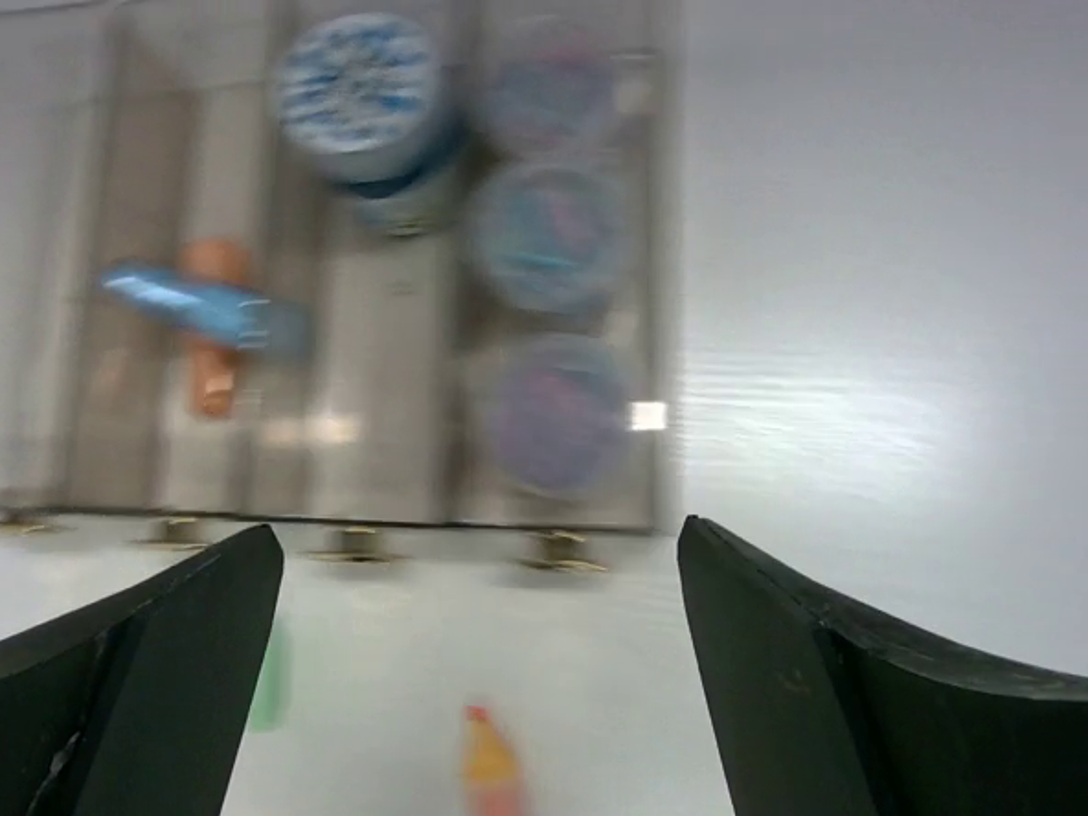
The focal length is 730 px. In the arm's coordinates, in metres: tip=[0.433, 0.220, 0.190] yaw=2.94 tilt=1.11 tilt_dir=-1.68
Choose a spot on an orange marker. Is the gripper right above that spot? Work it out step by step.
Orange marker: at (489, 763)
Going straight down, the gripper lands at: (566, 576)
Offset right in the image ≈ -0.034 m
Offset up in the image ≈ -0.074 m
Image right, in the arm's axes = (cos(yaw), sin(yaw)) = (cos(2.94), sin(2.94)) = (-0.980, 0.200)
Image up, in the arm's axes = (-sin(yaw), cos(yaw)) = (-0.200, -0.980)
Move = offset right * image right + offset up * image up = -0.034 * (-0.980, 0.200) + (-0.074) * (-0.200, -0.980) = (0.048, 0.066) m
Target = tip + move = (0.433, 0.220) + (0.048, 0.066) = (0.481, 0.286) m
Length of the move = sqrt(0.048^2 + 0.066^2) = 0.082 m
Lined up (within 0.02 m)? 0.082 >= 0.02, so no
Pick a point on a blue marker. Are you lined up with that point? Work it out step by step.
Blue marker: at (236, 317)
Going straight down, the gripper lands at: (566, 576)
Offset right in the image ≈ -0.141 m
Offset up in the image ≈ 0.116 m
Image right, in the arm's axes = (cos(yaw), sin(yaw)) = (cos(2.94), sin(2.94)) = (-0.980, 0.200)
Image up, in the arm's axes = (-sin(yaw), cos(yaw)) = (-0.200, -0.980)
Move = offset right * image right + offset up * image up = -0.141 * (-0.980, 0.200) + 0.116 * (-0.200, -0.980) = (0.115, -0.142) m
Target = tip + move = (0.433, 0.220) + (0.115, -0.142) = (0.548, 0.078) m
Length of the move = sqrt(0.115^2 + (-0.142)^2) = 0.183 m
Lined up (within 0.02 m)? 0.183 >= 0.02, so no
